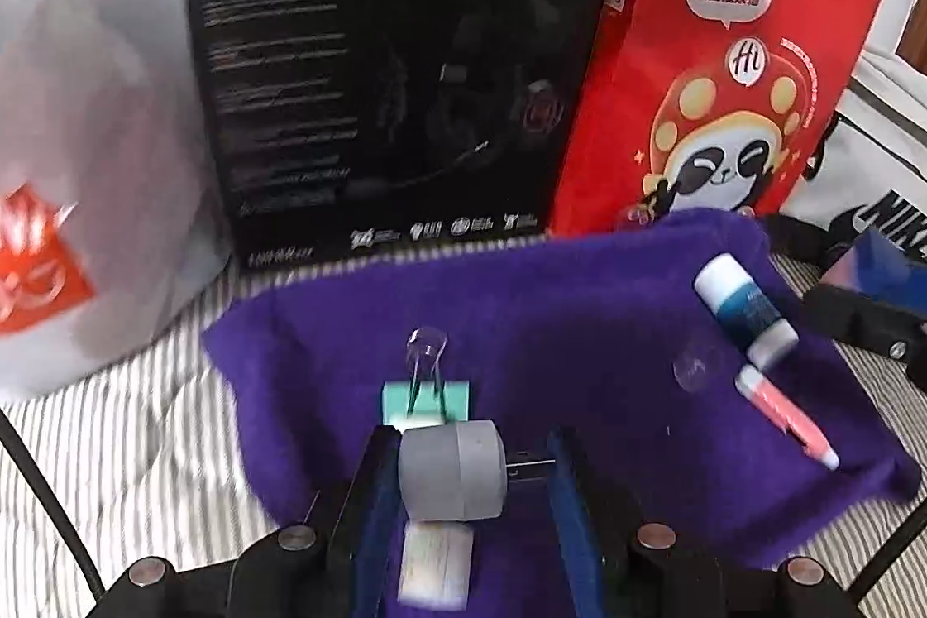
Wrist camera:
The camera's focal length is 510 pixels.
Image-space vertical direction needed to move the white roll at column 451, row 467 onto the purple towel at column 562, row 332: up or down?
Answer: up
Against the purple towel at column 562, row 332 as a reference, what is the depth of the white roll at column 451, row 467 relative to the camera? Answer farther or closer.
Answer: closer
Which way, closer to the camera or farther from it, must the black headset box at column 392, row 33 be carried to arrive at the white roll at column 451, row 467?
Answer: closer
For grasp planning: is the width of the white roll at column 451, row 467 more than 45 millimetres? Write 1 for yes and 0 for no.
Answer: 0
